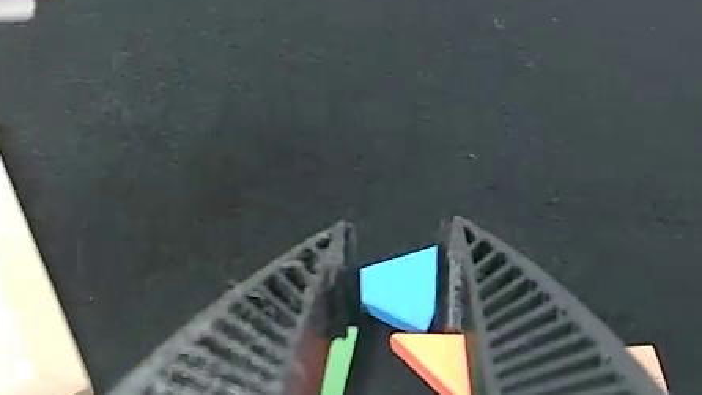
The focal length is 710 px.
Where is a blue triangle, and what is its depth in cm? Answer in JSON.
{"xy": [397, 287], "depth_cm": 21.2}
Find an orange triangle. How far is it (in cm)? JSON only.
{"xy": [443, 365], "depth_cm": 19.7}
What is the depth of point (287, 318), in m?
0.104
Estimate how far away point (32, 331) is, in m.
0.205
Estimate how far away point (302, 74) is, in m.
0.291
